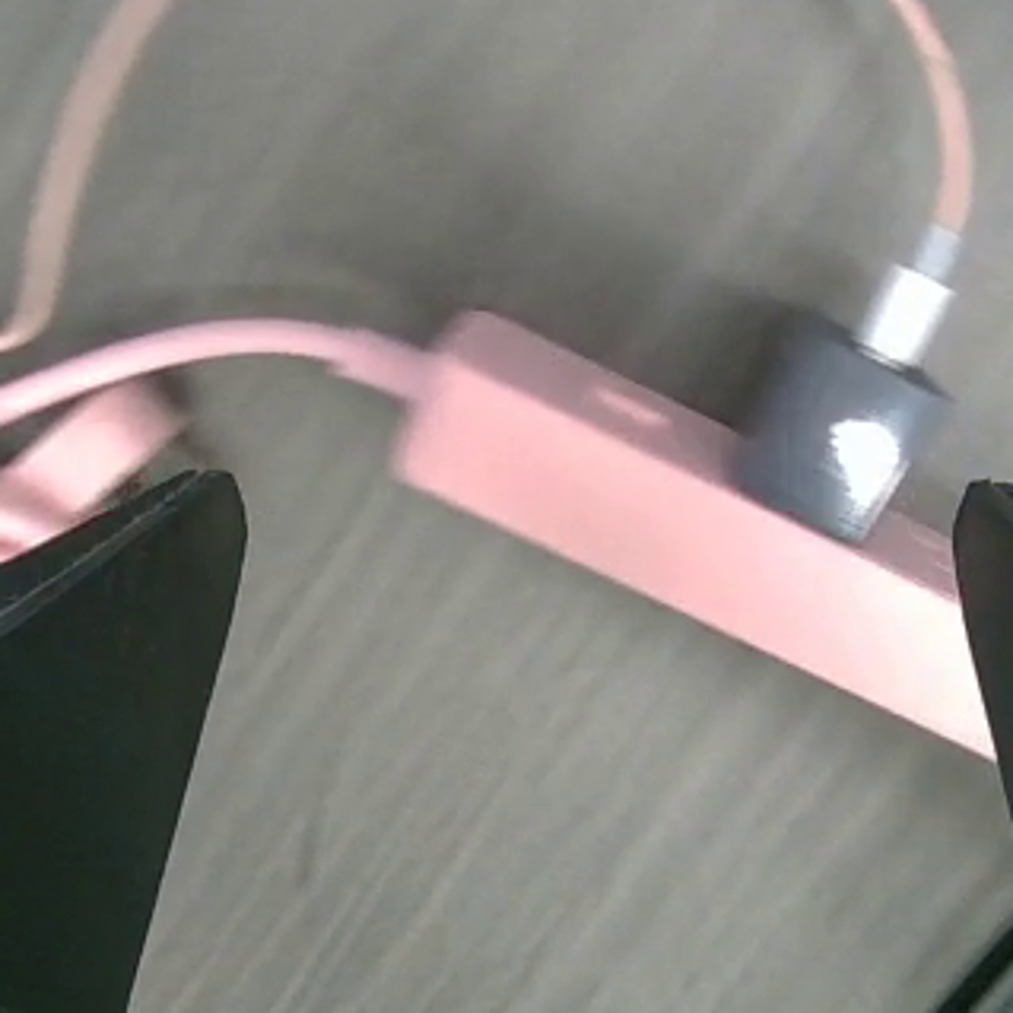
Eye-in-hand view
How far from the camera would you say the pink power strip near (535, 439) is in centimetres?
23.0cm
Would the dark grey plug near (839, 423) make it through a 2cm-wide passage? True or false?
false
